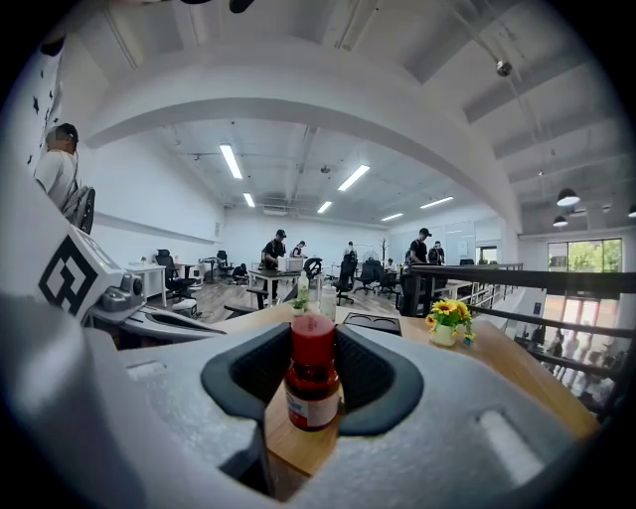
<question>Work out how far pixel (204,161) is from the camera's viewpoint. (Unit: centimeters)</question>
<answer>288 centimeters, roughly.</answer>
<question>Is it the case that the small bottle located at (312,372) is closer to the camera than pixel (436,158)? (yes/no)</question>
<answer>yes</answer>
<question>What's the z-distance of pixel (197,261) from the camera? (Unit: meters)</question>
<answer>4.14 meters from the camera.</answer>
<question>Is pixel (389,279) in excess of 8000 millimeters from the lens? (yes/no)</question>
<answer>no</answer>
